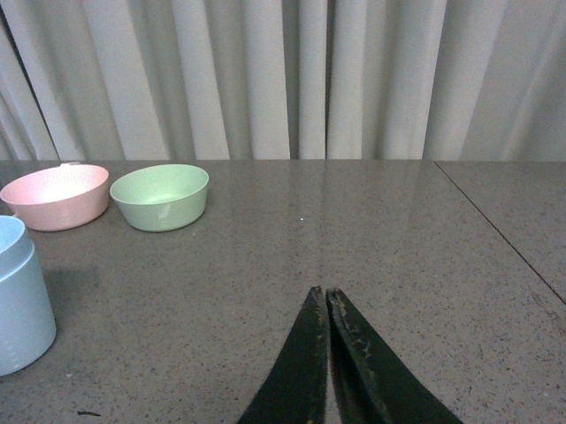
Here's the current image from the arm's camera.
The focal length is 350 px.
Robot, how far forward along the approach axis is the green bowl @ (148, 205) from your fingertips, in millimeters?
Approx. 262 millimeters

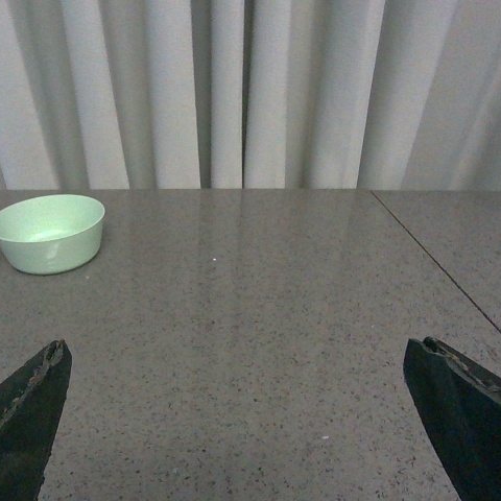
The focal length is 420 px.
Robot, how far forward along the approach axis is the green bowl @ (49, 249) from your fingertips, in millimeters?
Approx. 266 millimeters

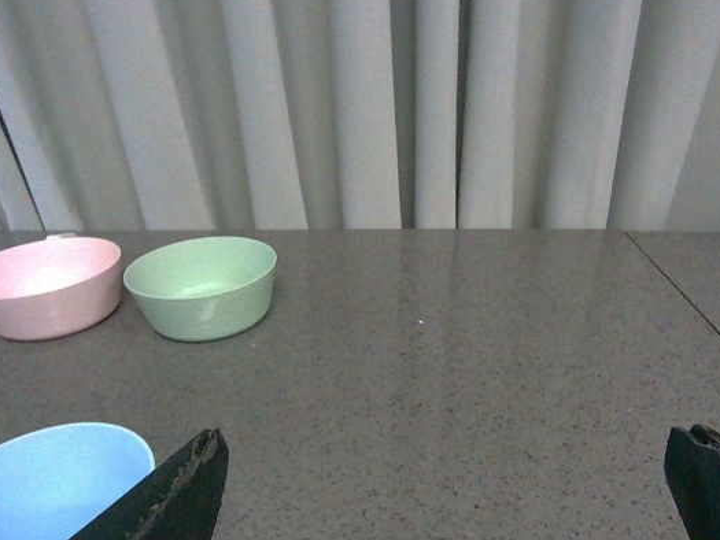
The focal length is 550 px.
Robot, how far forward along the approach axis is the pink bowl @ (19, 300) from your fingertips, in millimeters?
Approx. 269 millimeters

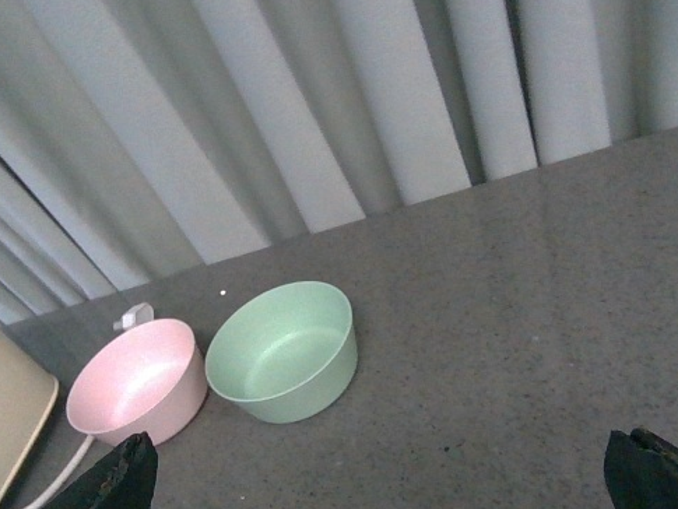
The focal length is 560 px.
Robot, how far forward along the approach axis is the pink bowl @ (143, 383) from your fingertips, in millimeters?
Approx. 324 millimeters

